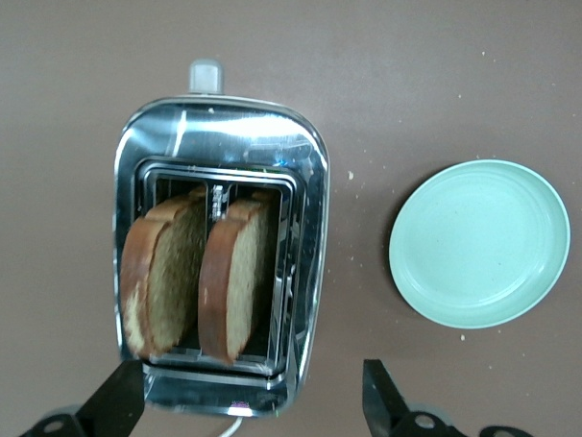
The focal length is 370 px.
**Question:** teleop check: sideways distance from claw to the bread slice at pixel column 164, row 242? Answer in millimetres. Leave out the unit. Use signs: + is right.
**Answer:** -63

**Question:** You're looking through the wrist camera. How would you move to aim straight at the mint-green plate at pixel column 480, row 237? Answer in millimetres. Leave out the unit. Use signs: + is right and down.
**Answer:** 246, -26

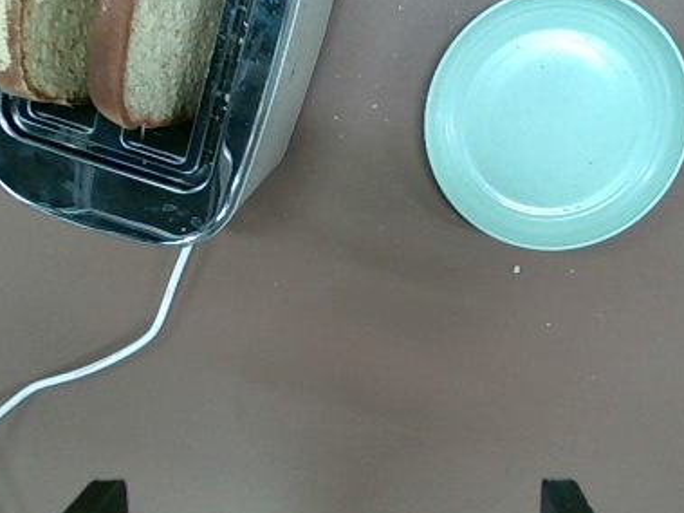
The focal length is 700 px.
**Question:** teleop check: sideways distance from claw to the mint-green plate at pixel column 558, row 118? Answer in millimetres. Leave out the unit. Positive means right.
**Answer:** 146

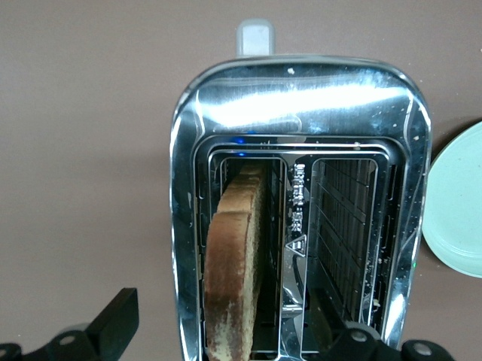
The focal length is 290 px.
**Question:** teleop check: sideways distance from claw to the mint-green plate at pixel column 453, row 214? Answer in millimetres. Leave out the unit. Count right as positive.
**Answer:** 265

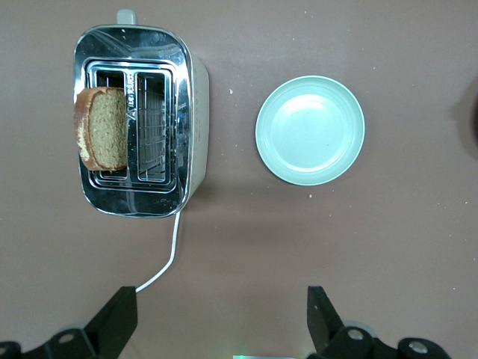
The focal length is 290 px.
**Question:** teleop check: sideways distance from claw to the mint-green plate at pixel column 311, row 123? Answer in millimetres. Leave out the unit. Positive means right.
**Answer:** 140

